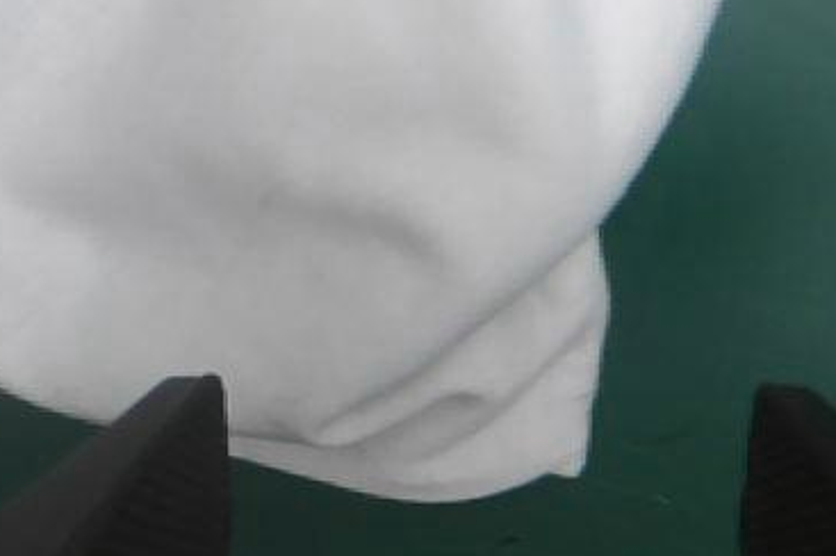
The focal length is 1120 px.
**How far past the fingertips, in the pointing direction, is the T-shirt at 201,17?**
2.4 inches

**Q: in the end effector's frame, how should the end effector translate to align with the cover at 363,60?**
left: 0.7 inches, then up: 1.2 inches

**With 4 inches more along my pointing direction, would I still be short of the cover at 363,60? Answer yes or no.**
no

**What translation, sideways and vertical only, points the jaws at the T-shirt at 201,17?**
left: 1.6 inches, then up: 1.4 inches

